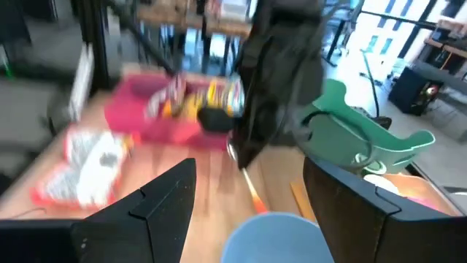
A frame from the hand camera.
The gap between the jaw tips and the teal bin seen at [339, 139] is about 0.37 meters.
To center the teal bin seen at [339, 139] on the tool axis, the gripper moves 0.18 meters right and 0.11 meters down.
